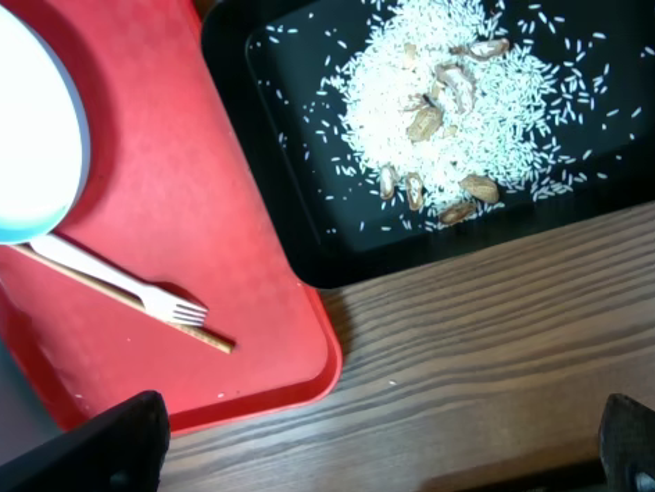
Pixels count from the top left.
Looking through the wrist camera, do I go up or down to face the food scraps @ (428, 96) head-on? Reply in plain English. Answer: Aiming the end effector at the food scraps @ (428, 96) requires, in the camera image, a move up.
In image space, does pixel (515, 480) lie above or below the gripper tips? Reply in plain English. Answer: Pixel (515, 480) appears below the gripper tips in the picture.
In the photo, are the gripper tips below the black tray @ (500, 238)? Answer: Yes.
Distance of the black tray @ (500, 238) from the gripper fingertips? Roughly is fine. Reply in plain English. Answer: Measured from the fingertips, the black tray @ (500, 238) is 8 in away.
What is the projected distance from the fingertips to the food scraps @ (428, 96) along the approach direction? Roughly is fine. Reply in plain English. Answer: In the pointing direction, the distance still to close between the jaws and the food scraps @ (428, 96) is 9 in.
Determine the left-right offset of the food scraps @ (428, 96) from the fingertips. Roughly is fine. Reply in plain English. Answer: The off-center distance of the food scraps @ (428, 96) from the gripper centerline is 1 in right.
